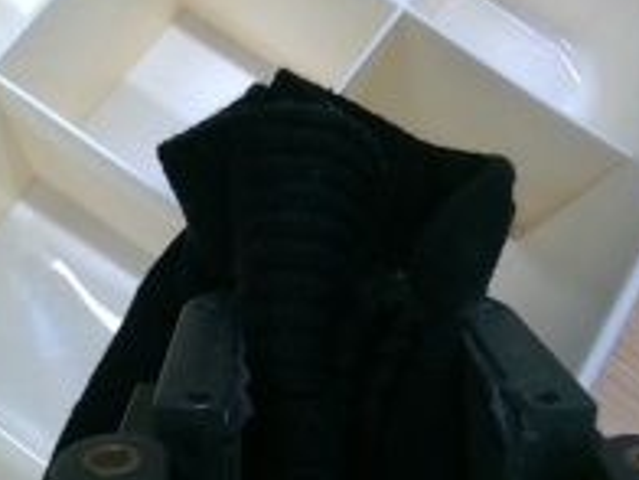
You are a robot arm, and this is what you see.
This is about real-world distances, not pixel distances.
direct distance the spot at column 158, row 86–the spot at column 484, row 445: 14.4 cm
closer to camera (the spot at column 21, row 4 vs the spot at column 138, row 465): The spot at column 138, row 465
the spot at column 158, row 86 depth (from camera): 19.3 cm
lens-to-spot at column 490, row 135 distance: 17.2 cm
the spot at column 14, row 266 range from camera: 17.1 cm
